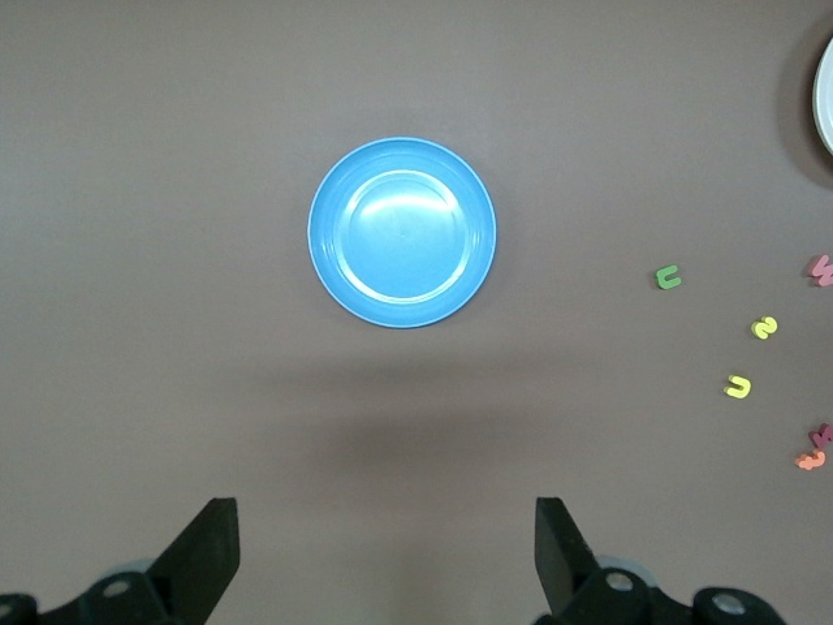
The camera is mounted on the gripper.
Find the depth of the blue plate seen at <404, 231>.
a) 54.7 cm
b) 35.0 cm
a
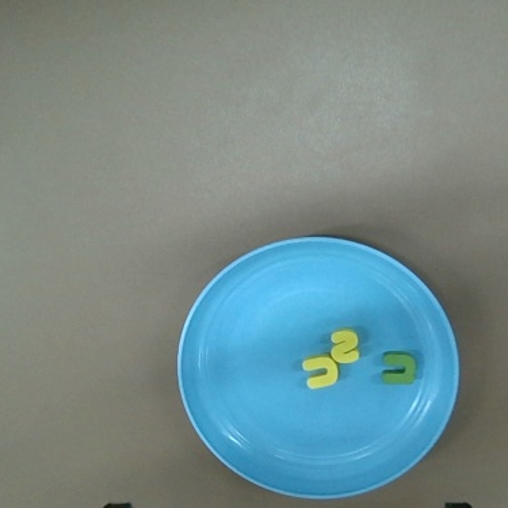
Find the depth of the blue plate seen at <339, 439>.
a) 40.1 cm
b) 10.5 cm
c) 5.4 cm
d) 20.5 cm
a
